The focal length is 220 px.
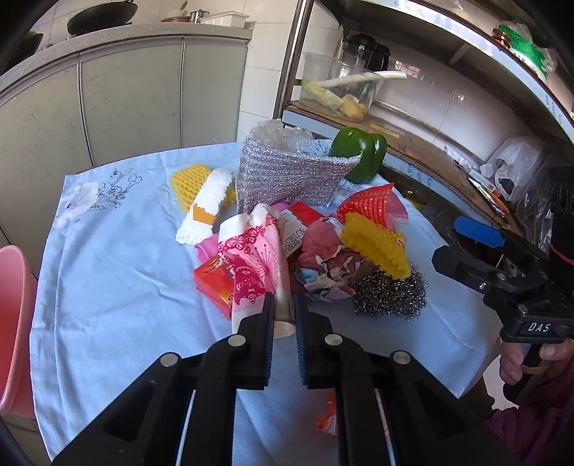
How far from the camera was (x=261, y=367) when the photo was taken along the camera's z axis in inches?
2.67

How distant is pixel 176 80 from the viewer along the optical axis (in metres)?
0.573

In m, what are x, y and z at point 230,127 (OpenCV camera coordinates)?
(-0.286, -0.599, 1.011)

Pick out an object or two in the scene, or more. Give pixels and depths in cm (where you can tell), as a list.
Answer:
- steel wool ball (391,290): 16.3 cm
- pale blue tablecloth (108,287): 14.3 cm
- white foam net (208,204)
- orange box (213,283): 14.7 cm
- pink-patterned paper wrapper (255,258): 13.3 cm

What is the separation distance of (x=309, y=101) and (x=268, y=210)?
0.533 m

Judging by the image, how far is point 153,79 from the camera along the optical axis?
19.21 inches

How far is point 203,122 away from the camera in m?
0.830

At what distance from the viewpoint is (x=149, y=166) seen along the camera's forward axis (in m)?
0.257

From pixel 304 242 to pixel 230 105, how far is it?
1.031 m

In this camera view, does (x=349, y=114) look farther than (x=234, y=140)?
No

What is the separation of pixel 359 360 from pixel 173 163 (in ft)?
1.033

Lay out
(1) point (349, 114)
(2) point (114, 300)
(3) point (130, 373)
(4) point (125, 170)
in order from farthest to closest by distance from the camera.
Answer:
1. (1) point (349, 114)
2. (4) point (125, 170)
3. (2) point (114, 300)
4. (3) point (130, 373)

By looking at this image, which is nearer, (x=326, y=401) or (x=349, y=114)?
(x=326, y=401)

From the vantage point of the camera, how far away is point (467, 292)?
217 mm

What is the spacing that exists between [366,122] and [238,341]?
67.1cm

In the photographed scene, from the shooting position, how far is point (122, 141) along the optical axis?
0.534 m

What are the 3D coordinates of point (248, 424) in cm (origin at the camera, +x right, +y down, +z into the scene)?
(-2.4, 11.4, 10.3)

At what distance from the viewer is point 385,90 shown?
62.8 centimetres
